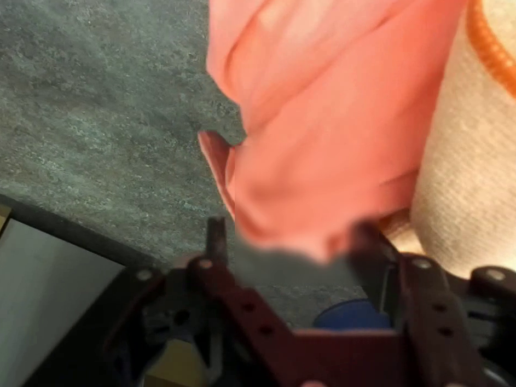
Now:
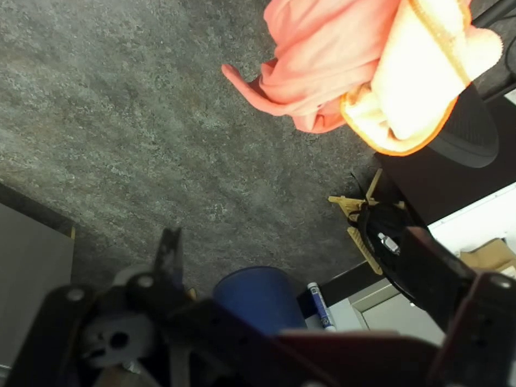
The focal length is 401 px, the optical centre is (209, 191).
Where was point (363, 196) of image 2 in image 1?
hidden
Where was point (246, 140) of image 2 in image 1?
hidden
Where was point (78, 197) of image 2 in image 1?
[155, 234]
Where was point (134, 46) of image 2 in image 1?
[190, 76]
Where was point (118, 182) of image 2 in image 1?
[193, 217]
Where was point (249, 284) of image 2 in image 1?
[352, 319]
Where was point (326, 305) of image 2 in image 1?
hidden
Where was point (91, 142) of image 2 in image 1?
[160, 179]
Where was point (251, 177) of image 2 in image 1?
hidden
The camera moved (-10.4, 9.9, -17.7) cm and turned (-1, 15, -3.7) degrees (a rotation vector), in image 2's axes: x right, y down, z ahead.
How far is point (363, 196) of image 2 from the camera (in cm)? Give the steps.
Same point in image 1: hidden, so can't triangulate
Estimated depth ≈ 208.3 cm
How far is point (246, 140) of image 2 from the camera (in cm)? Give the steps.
Same point in image 1: hidden, so can't triangulate
Estimated depth ≈ 173.6 cm
